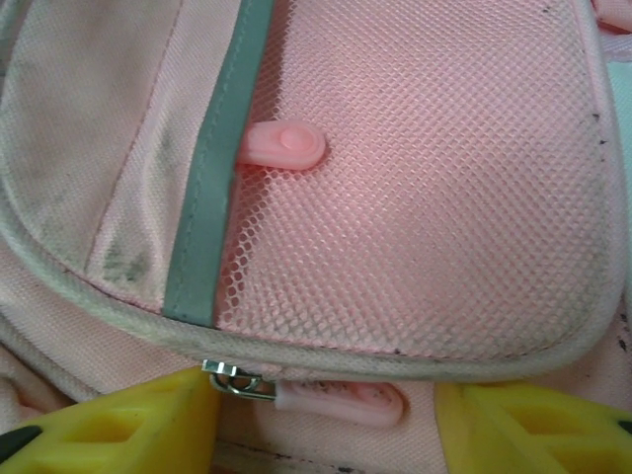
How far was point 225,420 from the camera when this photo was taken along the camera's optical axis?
0.304 ft

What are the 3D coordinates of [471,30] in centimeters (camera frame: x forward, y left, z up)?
(9.7, -3.9, 5.3)

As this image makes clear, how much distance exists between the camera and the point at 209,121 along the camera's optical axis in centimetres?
8.9

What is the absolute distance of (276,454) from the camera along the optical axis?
0.307 ft

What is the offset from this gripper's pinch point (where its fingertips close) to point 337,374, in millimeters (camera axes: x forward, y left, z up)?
(-18, -2, 9)

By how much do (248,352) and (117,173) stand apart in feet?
0.17

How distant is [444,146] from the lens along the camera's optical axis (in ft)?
0.28

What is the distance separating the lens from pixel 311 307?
7.6 centimetres

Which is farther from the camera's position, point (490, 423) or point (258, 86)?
point (258, 86)

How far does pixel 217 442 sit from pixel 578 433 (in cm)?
7.6

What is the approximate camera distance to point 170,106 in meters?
0.10

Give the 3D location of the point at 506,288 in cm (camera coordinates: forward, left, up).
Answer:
(7.6, -3.7, -0.9)

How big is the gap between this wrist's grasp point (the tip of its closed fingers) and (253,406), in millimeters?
18

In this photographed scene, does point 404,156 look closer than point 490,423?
No

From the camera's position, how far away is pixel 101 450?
0.06 metres

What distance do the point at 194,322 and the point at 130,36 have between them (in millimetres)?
80

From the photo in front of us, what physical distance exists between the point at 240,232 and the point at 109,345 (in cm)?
4.6

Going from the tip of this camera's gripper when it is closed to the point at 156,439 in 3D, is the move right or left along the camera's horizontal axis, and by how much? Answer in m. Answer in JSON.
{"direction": "left", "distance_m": 0.028}

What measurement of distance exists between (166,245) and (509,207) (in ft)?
0.24

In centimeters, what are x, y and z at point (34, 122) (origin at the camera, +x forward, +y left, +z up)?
(9.0, 6.5, 2.7)

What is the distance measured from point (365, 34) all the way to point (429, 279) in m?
0.07

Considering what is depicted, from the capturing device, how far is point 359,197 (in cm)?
8.4

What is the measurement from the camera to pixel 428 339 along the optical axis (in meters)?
0.07
